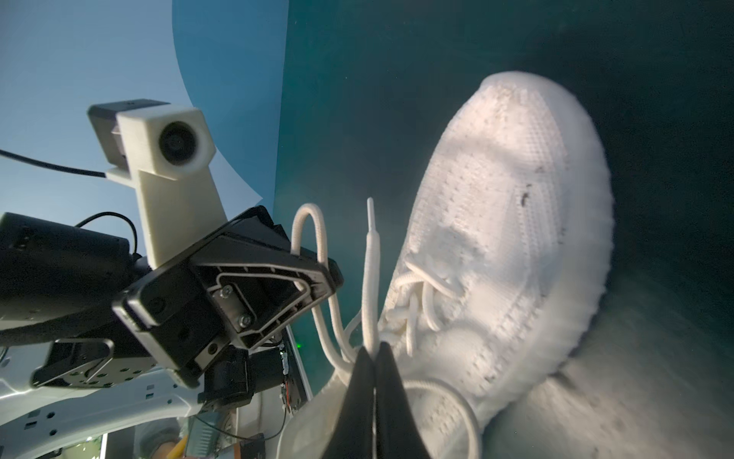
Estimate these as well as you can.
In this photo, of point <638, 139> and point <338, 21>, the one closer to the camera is point <638, 139>.
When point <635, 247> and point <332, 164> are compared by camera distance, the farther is point <332, 164>.
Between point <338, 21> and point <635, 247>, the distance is 34 cm.
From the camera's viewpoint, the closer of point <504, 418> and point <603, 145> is point <603, 145>.
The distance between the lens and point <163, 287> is 13 cm.
